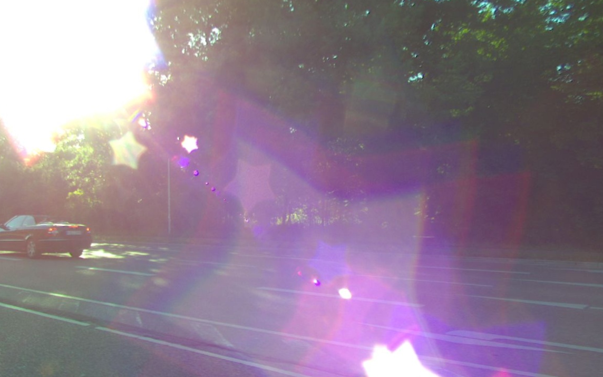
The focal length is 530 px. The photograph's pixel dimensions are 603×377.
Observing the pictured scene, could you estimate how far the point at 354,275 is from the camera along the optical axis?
1229 centimetres

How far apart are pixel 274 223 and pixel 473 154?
68.7ft

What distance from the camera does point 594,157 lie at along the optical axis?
19625mm

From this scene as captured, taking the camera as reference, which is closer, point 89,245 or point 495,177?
point 89,245

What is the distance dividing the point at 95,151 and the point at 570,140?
2634cm

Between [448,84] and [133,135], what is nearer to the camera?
[448,84]

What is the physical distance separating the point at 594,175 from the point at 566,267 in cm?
771

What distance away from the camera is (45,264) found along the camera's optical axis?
526 inches

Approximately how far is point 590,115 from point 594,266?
7.17 meters

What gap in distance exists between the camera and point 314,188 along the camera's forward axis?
1553 inches

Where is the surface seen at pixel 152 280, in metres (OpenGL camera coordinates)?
(-3.09, -1.85, -10.51)

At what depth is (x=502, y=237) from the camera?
23.1 meters

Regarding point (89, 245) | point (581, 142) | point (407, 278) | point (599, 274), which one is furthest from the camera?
point (581, 142)

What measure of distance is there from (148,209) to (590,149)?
2579 cm

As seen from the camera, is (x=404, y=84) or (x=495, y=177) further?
(x=495, y=177)

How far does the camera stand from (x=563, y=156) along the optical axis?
68.5 feet

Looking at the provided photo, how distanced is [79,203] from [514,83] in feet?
99.1

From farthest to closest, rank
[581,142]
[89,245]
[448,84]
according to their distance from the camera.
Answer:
[581,142]
[448,84]
[89,245]

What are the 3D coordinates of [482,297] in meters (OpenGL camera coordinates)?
(2.94, -1.75, -9.20)

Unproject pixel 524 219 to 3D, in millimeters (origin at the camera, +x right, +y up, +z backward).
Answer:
(8999, -1248, -23154)

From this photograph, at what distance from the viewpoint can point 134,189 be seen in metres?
39.4

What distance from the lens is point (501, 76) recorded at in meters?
21.8

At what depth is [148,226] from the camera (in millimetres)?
35603
